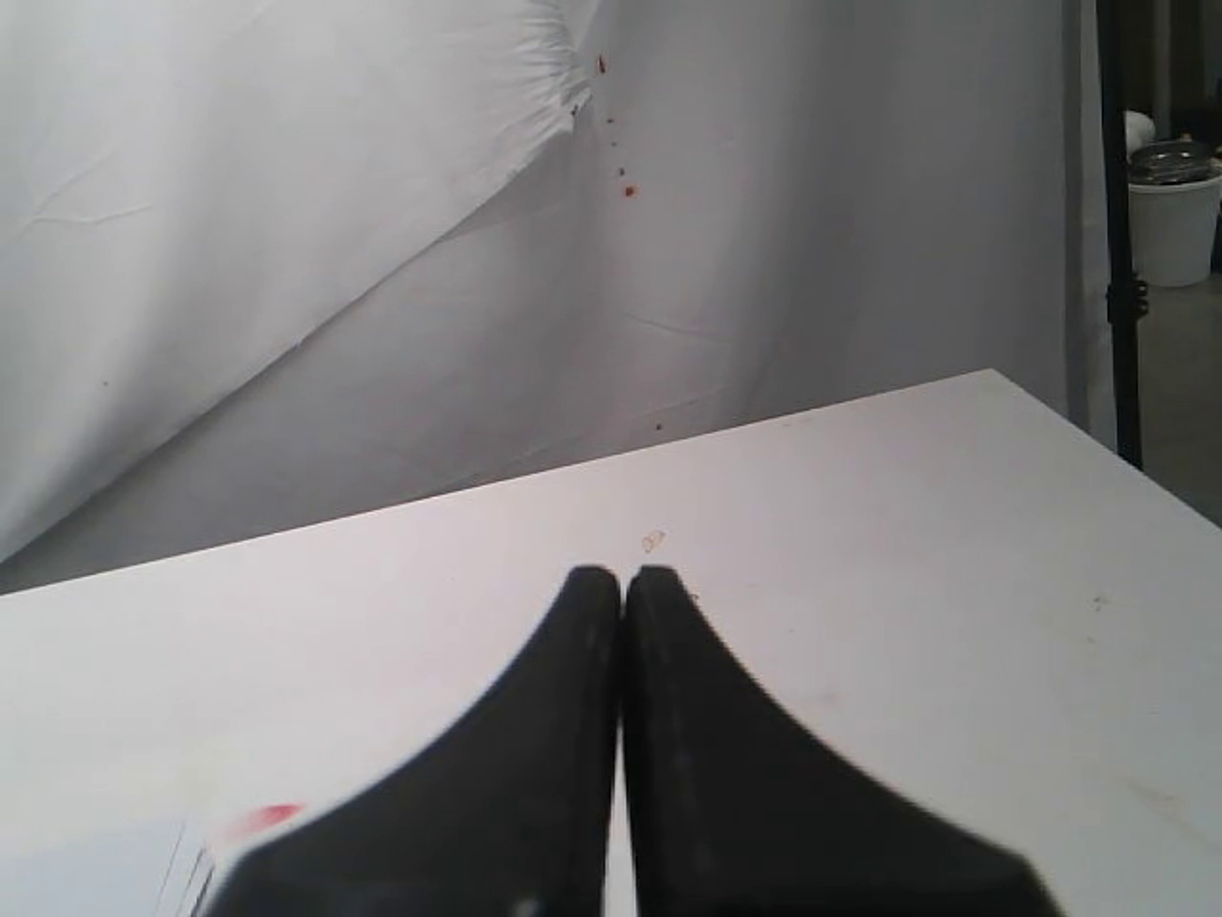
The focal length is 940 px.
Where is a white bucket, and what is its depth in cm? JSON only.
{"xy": [1173, 218], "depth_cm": 238.4}
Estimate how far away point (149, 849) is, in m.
0.411
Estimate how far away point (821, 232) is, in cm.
96.1
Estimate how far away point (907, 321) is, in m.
1.009
